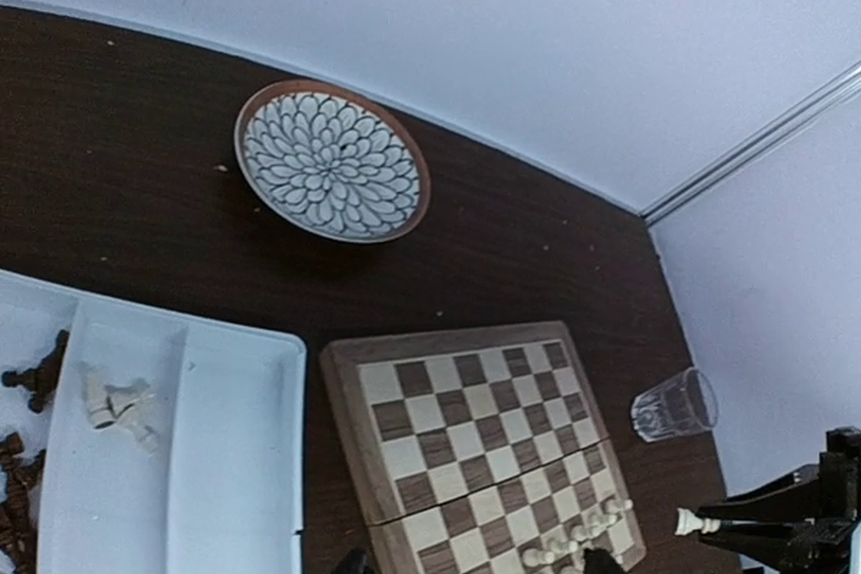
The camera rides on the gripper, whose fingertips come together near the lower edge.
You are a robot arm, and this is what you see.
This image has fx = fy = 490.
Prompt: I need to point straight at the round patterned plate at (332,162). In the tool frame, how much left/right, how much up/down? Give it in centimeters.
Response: Left by 14.9 cm, then up by 4.4 cm

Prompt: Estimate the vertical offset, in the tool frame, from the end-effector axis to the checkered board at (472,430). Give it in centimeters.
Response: Down by 16.6 cm

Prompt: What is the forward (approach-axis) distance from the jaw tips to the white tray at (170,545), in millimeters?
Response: Approximately 101 mm

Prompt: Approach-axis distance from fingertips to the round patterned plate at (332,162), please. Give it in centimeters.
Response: Approximately 41.9 cm

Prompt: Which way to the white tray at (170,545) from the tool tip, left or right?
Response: Left

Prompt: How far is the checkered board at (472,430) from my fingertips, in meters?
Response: Approximately 0.317 m

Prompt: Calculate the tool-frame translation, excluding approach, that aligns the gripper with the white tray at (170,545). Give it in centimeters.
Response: Left by 19.6 cm, then down by 14.6 cm

